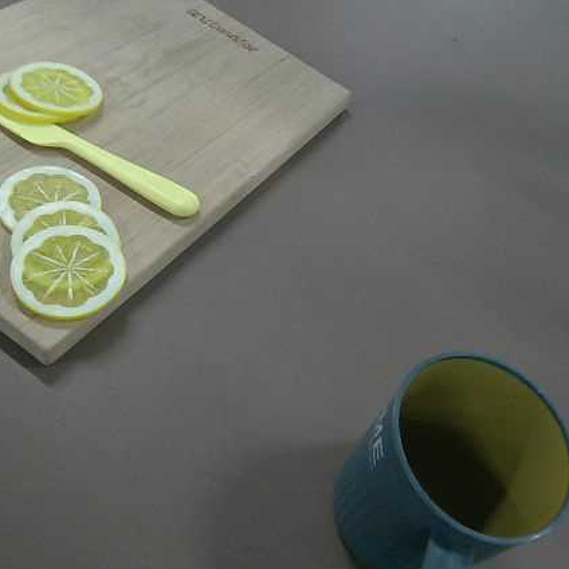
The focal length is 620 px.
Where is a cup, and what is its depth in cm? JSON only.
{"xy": [497, 495], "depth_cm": 30.3}
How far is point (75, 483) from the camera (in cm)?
29.5
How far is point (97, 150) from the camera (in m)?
0.39
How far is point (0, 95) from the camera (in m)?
0.40
